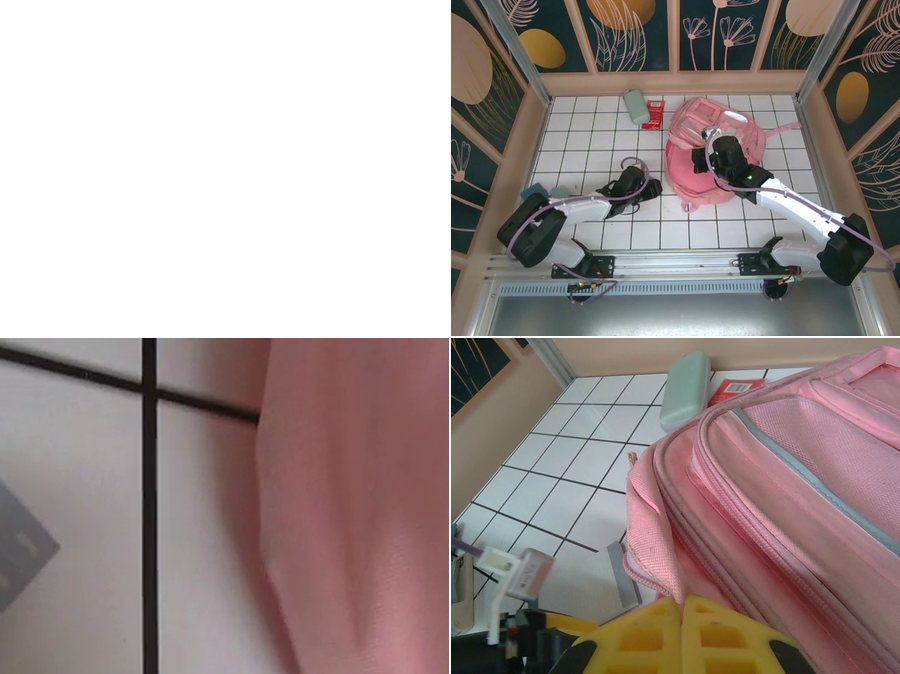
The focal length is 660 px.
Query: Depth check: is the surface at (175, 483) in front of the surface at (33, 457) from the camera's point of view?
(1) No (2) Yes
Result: 1
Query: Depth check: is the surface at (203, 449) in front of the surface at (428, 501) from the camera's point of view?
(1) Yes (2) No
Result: 2
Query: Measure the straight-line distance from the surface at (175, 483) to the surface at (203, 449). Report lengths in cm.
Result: 1.2 centimeters
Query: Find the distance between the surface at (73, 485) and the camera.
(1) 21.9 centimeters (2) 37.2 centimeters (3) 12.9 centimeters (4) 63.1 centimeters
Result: 3
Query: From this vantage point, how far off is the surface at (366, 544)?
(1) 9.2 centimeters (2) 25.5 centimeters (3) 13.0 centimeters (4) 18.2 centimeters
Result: 3
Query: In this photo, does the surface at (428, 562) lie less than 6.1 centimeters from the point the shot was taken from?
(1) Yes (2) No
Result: 2
